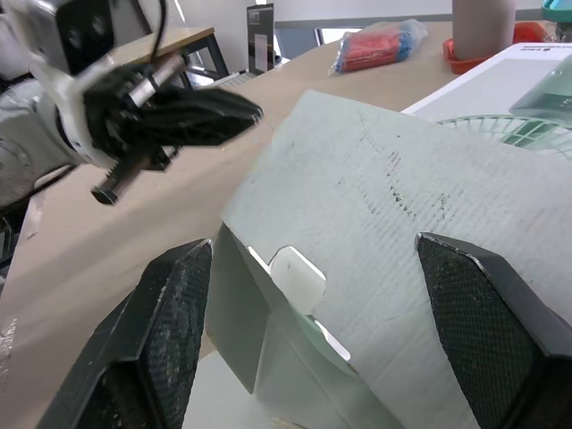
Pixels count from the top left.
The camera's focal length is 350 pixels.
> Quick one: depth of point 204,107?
Approximately 19.8 cm.
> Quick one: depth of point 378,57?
Approximately 54.5 cm.
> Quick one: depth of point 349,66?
Approximately 56.4 cm.
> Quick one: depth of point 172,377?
Approximately 6.7 cm.
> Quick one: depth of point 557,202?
Approximately 9.7 cm.
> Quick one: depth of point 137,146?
Approximately 22.4 cm.
